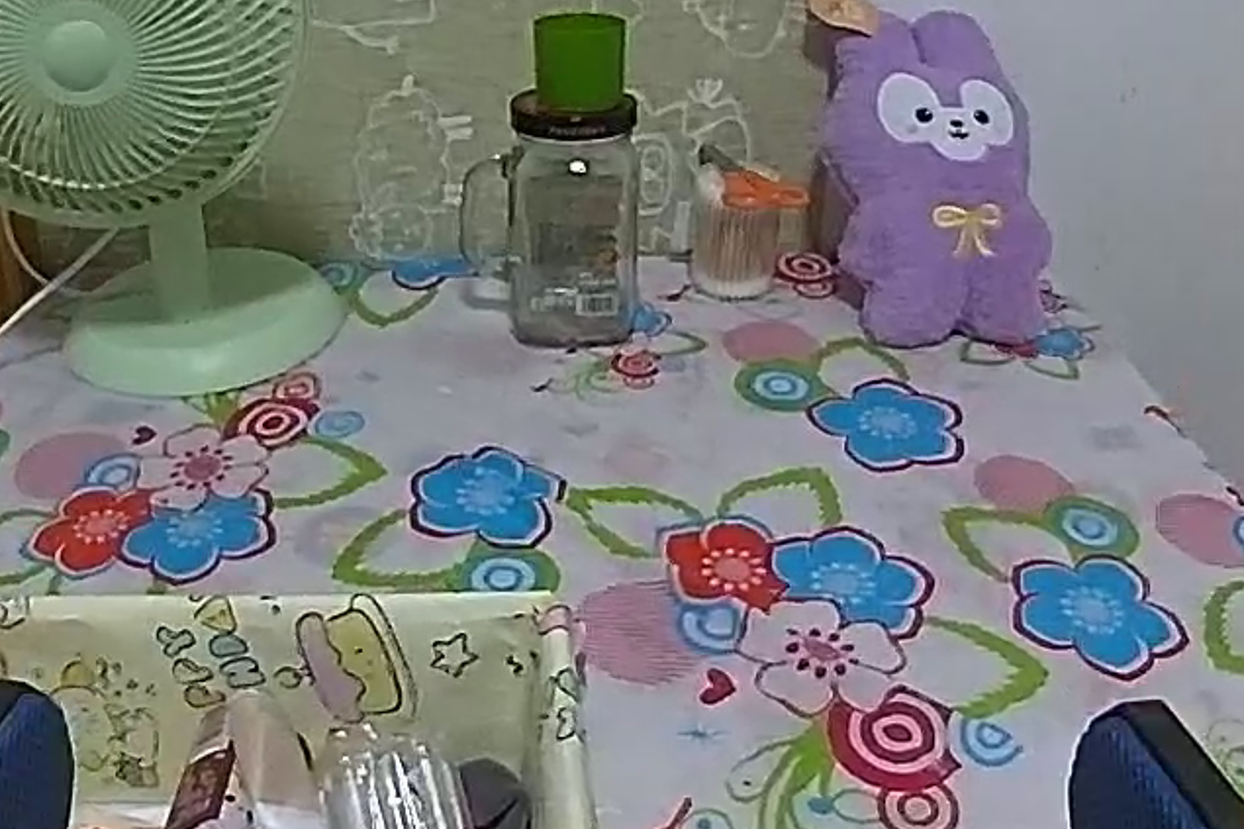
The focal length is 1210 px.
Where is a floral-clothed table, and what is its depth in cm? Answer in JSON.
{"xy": [710, 547], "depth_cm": 53.5}
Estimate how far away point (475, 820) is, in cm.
31.3
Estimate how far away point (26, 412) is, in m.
0.641
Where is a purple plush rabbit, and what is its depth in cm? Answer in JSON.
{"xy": [935, 204], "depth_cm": 69.5}
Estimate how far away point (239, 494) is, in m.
0.573
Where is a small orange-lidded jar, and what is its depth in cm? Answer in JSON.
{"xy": [739, 234], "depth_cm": 74.8}
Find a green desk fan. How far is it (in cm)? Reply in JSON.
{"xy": [112, 77], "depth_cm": 53.3}
